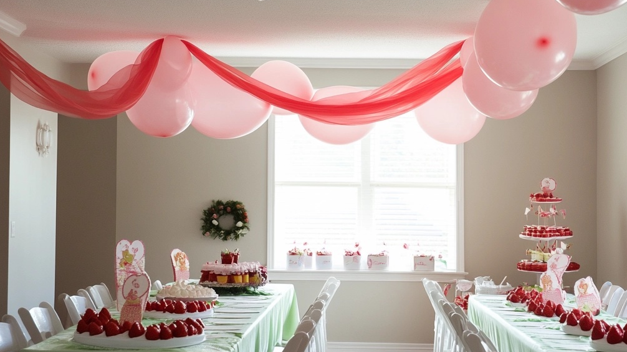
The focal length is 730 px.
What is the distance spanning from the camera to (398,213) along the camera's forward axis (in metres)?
6.93

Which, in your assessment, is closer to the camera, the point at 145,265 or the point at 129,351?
the point at 129,351

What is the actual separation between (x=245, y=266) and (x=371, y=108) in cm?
166

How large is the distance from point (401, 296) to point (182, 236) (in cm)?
214

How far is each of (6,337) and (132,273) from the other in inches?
25.2

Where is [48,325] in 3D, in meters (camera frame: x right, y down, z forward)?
(-1.44, 0.81, 4.09)

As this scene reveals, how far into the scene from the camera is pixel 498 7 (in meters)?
3.18

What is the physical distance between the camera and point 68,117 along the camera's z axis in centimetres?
750

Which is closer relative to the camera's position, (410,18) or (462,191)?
(410,18)

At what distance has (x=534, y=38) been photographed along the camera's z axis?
3036 millimetres

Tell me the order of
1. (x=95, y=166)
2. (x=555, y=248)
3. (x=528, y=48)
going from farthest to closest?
1. (x=95, y=166)
2. (x=555, y=248)
3. (x=528, y=48)

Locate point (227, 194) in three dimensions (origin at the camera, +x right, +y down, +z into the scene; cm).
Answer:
(-80, 17, 695)

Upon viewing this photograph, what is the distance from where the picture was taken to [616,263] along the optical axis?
6.13 m

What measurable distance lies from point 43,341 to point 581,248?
487 cm

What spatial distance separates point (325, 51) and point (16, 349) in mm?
3739

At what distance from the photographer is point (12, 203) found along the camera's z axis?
542 cm

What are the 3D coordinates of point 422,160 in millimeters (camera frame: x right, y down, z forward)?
(1041, -152, 6939)

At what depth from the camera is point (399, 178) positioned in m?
6.95

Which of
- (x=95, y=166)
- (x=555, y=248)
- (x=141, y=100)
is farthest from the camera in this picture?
(x=95, y=166)

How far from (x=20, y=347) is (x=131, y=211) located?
11.5 ft

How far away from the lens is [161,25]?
17.8 feet

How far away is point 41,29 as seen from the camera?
563 centimetres

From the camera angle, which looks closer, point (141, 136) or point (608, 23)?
point (608, 23)
